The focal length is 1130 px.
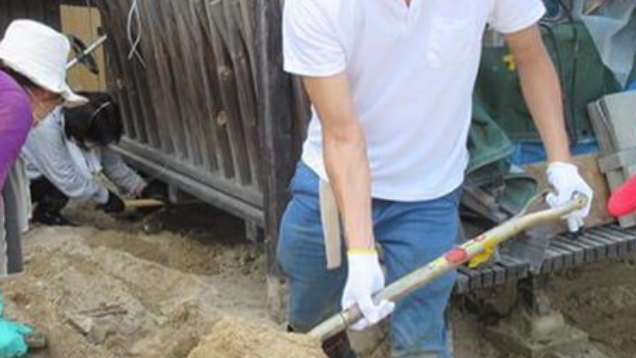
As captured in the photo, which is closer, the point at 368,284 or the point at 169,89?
the point at 368,284

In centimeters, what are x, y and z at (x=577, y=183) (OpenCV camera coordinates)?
(76, 1, 325)

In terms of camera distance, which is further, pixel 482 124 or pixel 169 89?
pixel 169 89

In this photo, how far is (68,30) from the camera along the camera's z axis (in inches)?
292

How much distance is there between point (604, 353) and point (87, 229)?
270cm

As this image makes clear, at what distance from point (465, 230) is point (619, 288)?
1246 mm

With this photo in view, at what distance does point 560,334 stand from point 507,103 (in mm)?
991

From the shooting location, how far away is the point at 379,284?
2926 mm

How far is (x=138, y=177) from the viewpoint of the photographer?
6.17 metres

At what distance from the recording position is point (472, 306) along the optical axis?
16.4 feet

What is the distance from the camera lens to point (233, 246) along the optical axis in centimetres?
568

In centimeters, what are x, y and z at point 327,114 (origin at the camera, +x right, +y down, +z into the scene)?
(3, -17, 297)

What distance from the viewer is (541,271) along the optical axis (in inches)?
168

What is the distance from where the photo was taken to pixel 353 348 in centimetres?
433

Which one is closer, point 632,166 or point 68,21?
point 632,166

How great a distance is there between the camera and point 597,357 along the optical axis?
462cm

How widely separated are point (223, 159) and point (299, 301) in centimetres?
173

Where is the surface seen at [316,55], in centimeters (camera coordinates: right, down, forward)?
(0, -32, 295)

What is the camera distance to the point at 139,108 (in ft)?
19.8

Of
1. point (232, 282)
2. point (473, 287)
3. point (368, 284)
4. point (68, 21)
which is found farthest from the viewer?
point (68, 21)

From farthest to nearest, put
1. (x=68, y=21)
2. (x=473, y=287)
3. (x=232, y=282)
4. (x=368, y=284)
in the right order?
(x=68, y=21), (x=232, y=282), (x=473, y=287), (x=368, y=284)

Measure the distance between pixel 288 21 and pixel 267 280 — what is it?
77.5 inches

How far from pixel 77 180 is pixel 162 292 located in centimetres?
121
